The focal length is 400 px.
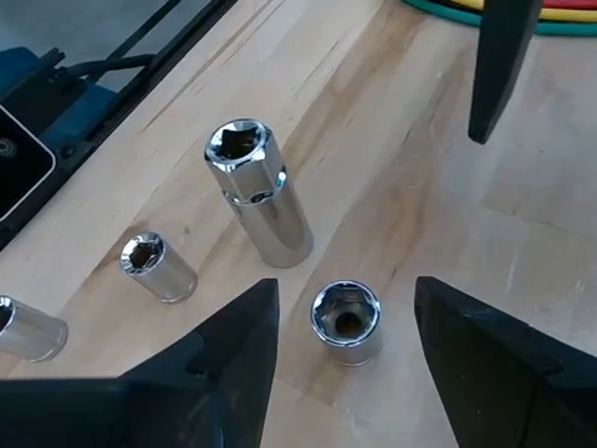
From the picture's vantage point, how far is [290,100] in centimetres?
20.7

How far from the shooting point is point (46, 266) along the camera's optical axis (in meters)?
0.179

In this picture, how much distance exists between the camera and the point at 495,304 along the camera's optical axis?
13.0 centimetres

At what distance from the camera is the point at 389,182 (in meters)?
0.166

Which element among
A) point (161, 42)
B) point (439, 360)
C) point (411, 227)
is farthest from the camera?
point (161, 42)

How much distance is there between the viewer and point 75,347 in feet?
0.506

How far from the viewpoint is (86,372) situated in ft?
0.485

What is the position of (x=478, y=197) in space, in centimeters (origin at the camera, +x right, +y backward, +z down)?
(7.0, -15.3, -1.0)

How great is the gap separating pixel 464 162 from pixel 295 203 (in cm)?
7.7

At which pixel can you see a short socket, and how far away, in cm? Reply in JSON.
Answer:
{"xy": [345, 320], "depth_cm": 11.9}

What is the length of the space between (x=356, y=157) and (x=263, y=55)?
99 millimetres

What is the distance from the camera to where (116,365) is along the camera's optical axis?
0.483ft

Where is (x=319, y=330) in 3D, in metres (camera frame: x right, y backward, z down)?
(0.006, -0.112, 0.030)

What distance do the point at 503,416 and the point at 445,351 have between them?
0.070 feet

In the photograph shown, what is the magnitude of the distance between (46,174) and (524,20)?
20.0 centimetres

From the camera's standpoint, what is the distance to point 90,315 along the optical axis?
16.1 centimetres

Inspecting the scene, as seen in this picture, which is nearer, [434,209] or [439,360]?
[439,360]

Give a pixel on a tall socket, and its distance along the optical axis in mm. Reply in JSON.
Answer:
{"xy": [261, 187], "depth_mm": 117}
